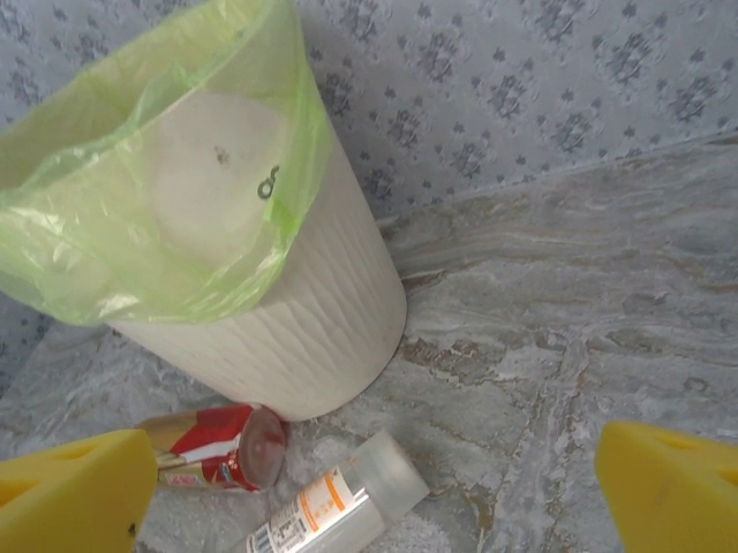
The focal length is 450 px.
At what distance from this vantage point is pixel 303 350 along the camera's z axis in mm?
355

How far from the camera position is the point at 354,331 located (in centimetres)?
38.0

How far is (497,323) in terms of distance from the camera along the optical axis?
1.373 ft

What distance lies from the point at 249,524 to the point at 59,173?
0.320m

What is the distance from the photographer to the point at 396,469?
31.4 centimetres

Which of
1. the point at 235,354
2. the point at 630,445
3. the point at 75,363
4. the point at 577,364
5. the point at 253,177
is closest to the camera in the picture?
the point at 630,445

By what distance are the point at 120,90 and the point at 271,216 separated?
27.6cm

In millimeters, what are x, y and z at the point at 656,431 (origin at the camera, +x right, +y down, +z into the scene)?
(54, 29, 85)

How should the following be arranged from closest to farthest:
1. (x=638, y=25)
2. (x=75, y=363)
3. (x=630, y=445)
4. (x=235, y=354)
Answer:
(x=630, y=445), (x=235, y=354), (x=638, y=25), (x=75, y=363)

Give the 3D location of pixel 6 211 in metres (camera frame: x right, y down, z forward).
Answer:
(-0.175, -0.032, 0.214)

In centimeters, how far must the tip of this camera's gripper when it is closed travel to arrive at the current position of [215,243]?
18.7

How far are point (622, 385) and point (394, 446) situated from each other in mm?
179

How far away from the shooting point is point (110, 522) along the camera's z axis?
8.0 cm

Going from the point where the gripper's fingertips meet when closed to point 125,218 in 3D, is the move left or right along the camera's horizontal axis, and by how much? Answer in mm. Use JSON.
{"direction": "left", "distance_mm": 124}

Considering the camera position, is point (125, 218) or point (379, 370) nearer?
point (125, 218)

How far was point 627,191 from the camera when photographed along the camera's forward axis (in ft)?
1.499

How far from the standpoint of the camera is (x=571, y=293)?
0.408 m

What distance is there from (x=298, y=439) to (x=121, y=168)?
29.6 cm

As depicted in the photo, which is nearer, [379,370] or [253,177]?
[253,177]

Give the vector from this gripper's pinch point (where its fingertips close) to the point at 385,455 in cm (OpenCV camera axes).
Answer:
(1.0, 9.2, 22.7)

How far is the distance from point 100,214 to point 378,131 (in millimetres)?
362

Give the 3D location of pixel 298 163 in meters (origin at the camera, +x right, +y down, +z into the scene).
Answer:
(-0.042, -0.067, 0.263)

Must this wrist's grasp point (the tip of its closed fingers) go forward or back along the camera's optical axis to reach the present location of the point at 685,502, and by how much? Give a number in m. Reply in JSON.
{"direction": "back", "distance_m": 0.025}

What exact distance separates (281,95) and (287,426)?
30.9 cm

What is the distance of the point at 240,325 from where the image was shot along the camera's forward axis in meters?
0.308

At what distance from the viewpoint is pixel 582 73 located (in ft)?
1.470

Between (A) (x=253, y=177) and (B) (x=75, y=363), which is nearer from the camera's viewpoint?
(A) (x=253, y=177)
